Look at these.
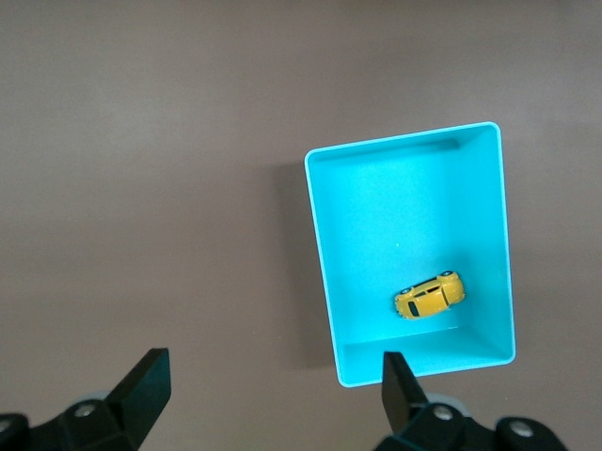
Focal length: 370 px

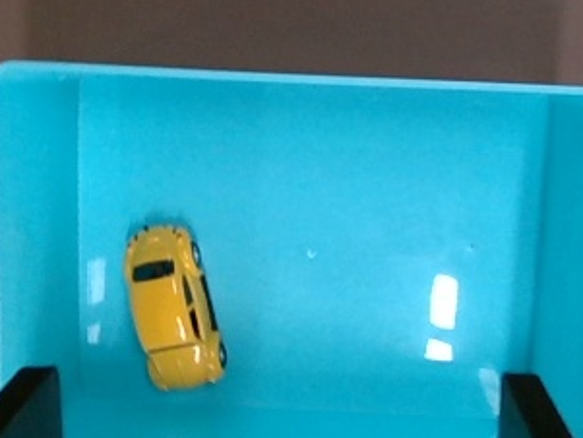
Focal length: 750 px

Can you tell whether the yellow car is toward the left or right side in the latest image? left
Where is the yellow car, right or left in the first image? right
